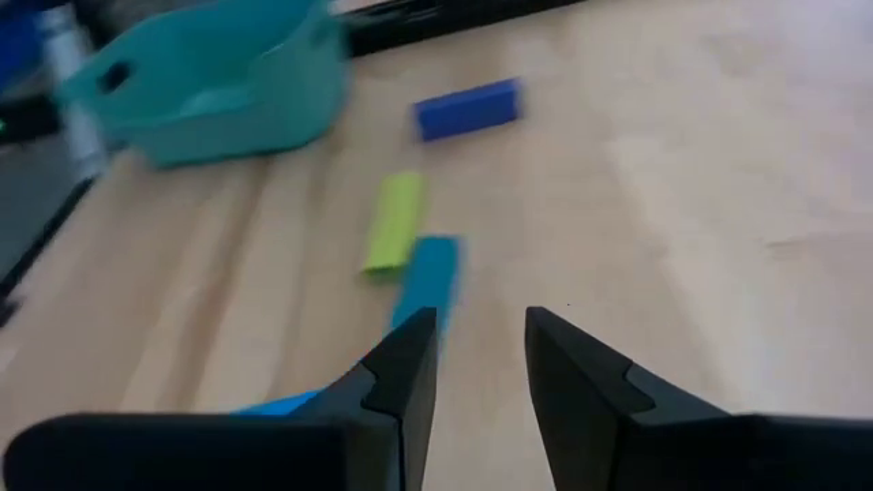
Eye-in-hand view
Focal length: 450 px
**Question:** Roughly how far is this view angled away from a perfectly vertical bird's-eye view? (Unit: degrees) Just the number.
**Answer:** 44

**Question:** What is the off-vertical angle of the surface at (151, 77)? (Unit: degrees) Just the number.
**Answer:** 2

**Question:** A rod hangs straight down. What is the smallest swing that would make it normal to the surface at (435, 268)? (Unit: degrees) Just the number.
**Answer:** 4

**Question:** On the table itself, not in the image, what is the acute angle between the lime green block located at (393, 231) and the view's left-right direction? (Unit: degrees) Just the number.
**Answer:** 85

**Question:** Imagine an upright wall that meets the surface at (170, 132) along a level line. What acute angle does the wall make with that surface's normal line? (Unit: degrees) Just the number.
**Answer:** 85

